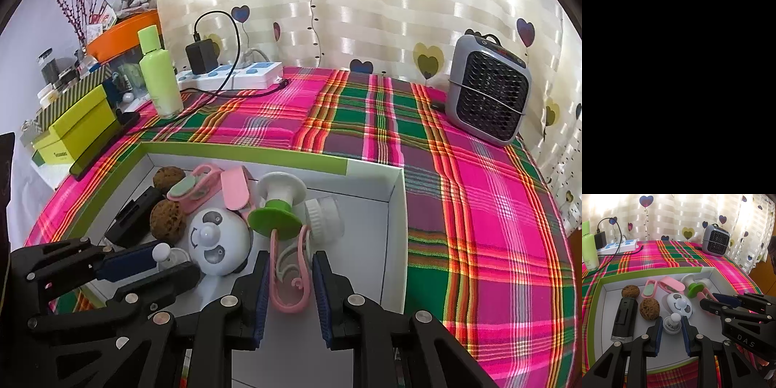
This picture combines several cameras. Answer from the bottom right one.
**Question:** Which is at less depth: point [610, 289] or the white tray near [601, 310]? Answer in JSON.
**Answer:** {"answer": "white tray near [601, 310]"}

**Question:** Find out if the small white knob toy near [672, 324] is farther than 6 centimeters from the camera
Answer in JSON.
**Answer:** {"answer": true}

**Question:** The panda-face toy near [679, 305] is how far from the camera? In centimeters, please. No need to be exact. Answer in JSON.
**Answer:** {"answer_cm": 13}

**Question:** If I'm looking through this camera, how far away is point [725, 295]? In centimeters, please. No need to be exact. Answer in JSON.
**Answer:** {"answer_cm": 14}

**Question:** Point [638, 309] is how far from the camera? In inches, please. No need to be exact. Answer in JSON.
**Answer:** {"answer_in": 5}

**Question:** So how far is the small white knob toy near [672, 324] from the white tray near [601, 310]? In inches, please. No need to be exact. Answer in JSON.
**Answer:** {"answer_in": 5}

